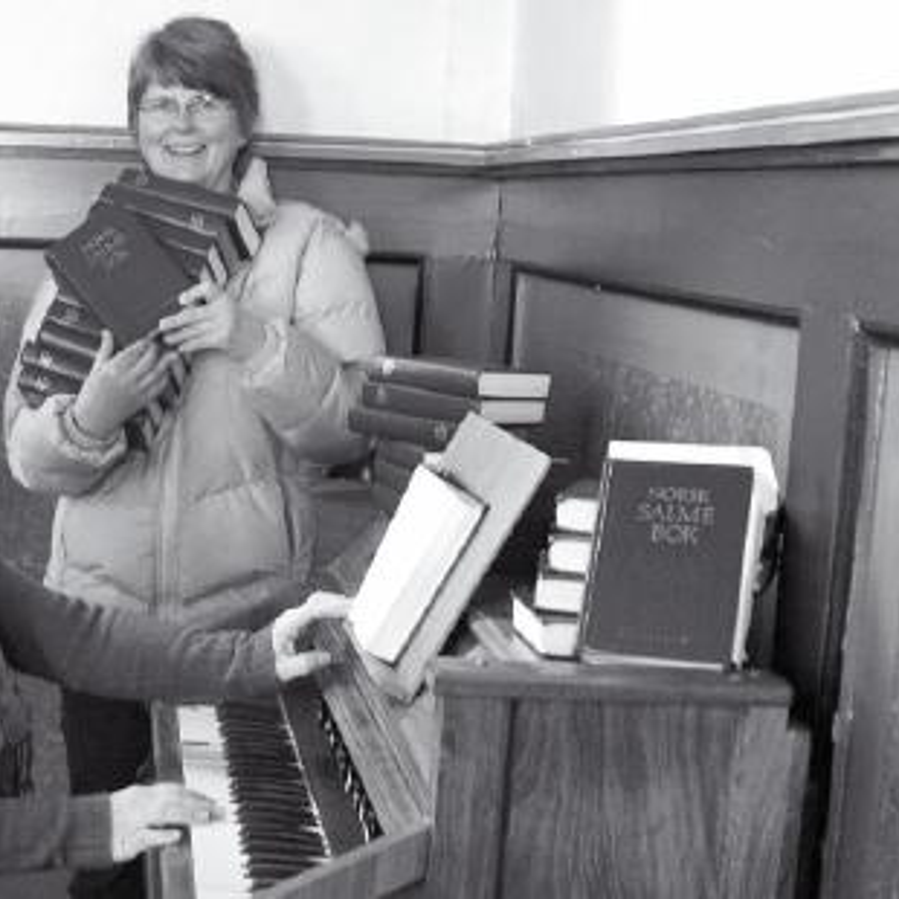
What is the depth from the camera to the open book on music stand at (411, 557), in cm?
196.9
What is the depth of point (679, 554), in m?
1.731
